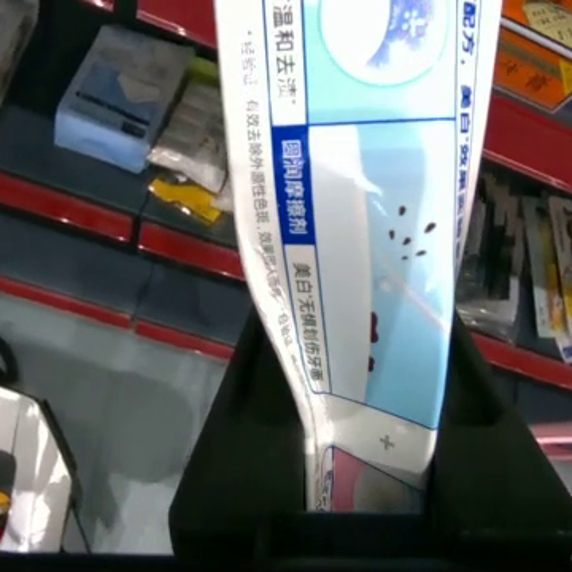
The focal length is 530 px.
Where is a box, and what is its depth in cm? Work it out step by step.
Position in the image: (121, 92)
Opposite edges: (76, 76), (165, 115)
Span in the image = sqrt((165 - 76)^2 + (115 - 76)^2) = 97 px
True span ≈ 12.2 cm
Depth = focal length * true span / span in the image = 530 * 12.2 / 97 = 66.7 cm
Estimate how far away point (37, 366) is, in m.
1.106
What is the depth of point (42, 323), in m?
1.121
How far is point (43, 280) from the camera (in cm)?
104.9
